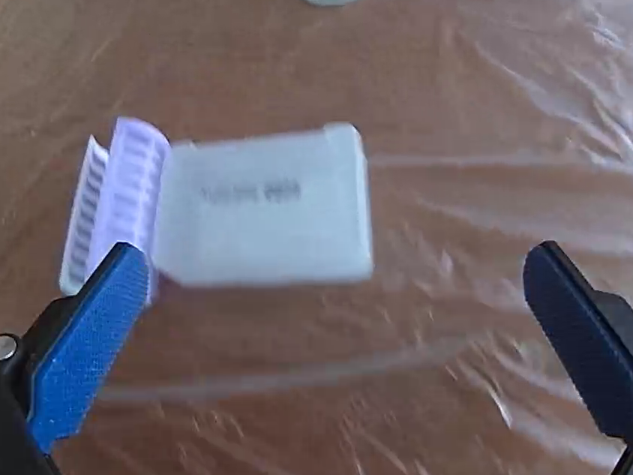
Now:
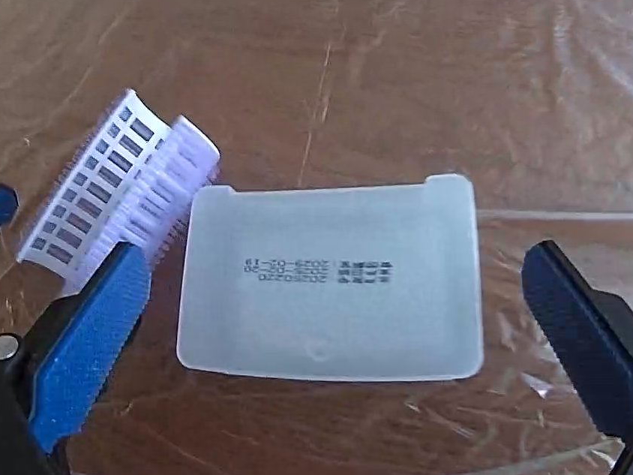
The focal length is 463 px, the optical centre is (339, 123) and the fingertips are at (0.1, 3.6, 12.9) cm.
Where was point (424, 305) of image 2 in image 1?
[324, 219]
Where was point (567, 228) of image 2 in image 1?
[445, 171]
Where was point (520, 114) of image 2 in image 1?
[410, 92]
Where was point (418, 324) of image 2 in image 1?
[321, 234]
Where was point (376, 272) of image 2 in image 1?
[290, 196]
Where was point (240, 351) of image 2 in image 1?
[197, 267]
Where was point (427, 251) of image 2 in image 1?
[325, 179]
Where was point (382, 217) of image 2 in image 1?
[292, 159]
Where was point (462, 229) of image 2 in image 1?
[350, 161]
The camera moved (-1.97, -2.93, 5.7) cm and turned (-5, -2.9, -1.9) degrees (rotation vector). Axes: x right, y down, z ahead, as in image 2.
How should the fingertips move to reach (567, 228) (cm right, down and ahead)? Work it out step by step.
In image 1: (445, 171)
Lens distortion: too large to triangulate
Estimated depth ≈ 13.6 cm
Right of the camera ≈ 7.5 cm
Down from the camera ≈ 3.4 cm
From the fingertips = (right, down, depth) - fingertips = (7.5, 3.4, 13.6) - (0.1, 3.6, 12.9) = (7.4, -0.2, 0.7) cm
Between the fingers? no
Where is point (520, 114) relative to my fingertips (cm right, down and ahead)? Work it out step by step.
In image 1: (410, 92)
Lens distortion: too large to triangulate
Estimated depth ≈ 15.9 cm
Right of the camera ≈ 6.6 cm
Down from the camera ≈ -0.3 cm
From the fingertips = (right, down, depth) - fingertips = (6.6, -0.3, 15.9) - (0.1, 3.6, 12.9) = (6.5, -3.9, 3.0) cm
Between the fingers? no
